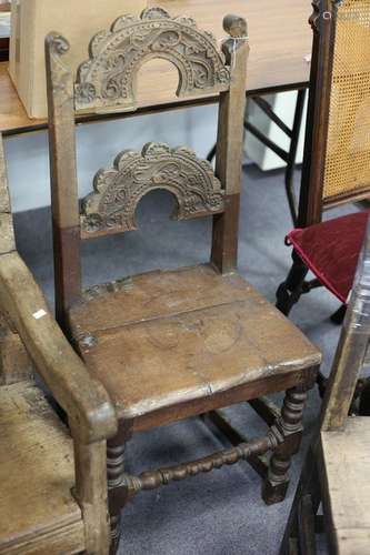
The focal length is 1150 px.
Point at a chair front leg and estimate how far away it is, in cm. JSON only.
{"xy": [287, 445], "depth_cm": 265.2}
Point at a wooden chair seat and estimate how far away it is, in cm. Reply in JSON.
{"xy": [186, 342], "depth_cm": 248.4}
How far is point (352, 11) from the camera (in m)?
2.684
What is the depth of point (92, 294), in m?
2.613
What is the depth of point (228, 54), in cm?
248.4
